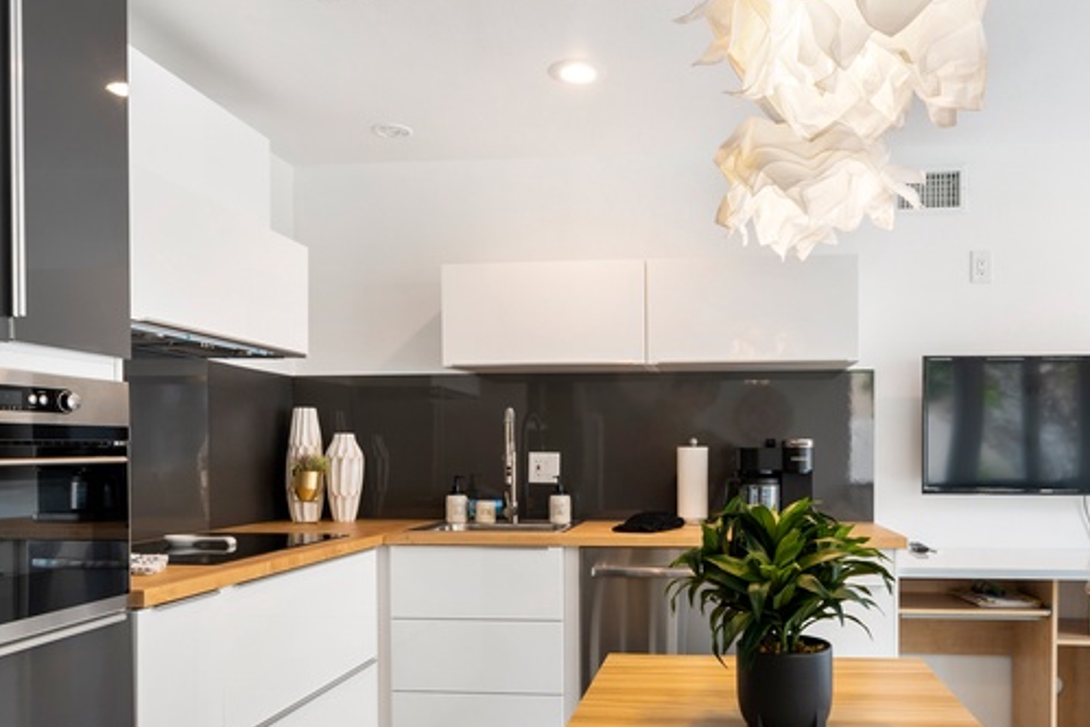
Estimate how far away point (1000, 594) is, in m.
3.375
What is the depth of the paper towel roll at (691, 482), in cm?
363.3
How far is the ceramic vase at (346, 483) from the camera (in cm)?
368.8
